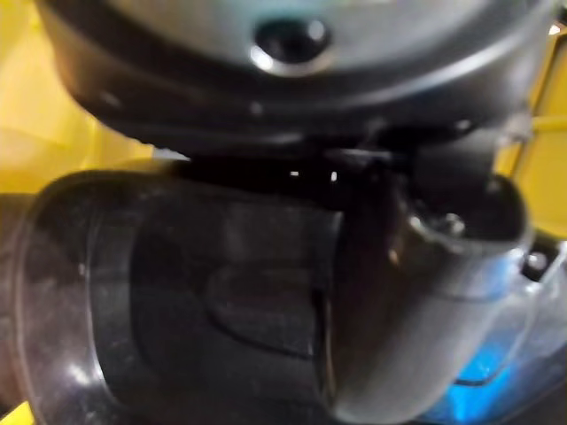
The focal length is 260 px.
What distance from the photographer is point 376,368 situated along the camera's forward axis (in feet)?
0.224

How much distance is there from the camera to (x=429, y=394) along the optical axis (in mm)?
69

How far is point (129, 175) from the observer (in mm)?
82

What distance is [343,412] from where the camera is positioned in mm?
81

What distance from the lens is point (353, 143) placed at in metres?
0.057

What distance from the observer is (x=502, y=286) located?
4.9 centimetres

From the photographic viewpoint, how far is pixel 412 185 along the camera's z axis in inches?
2.18

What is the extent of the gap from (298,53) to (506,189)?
48 mm

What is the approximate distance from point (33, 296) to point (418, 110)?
0.396ft

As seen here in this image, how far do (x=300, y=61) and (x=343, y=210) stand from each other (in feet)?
0.147

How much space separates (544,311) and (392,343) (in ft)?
0.387

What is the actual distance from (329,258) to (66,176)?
87mm

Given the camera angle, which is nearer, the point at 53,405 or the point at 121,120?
the point at 121,120

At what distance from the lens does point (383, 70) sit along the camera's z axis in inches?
1.75

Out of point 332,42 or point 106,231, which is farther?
point 106,231

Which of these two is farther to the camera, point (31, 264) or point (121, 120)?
point (31, 264)

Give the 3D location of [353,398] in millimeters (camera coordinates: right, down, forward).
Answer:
(17, 49, 77)

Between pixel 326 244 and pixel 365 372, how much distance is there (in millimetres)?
37

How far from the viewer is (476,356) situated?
0.135 metres

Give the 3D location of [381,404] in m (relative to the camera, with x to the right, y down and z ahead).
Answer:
(0.024, 0.049, 0.075)

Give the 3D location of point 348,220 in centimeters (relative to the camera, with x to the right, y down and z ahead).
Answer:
(1.4, -0.2, 7.2)
